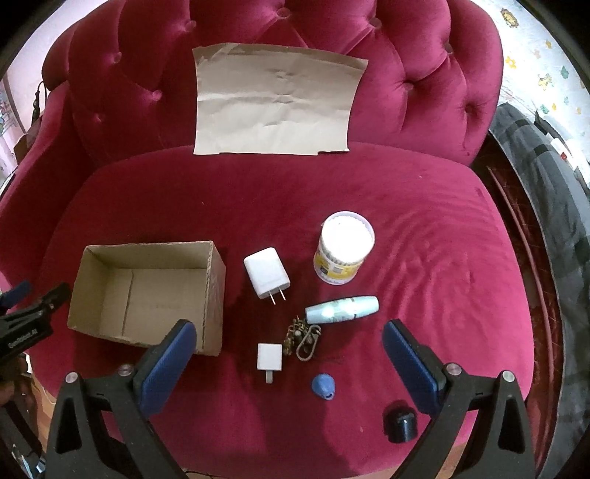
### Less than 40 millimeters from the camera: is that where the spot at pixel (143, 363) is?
no

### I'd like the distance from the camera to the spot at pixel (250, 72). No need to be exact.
296 millimeters

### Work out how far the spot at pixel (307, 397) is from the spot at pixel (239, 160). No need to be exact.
388 millimeters

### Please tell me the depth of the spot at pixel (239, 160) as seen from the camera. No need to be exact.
380 millimeters

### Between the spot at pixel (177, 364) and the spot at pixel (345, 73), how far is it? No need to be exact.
453 millimeters

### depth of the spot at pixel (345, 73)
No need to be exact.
296 millimeters

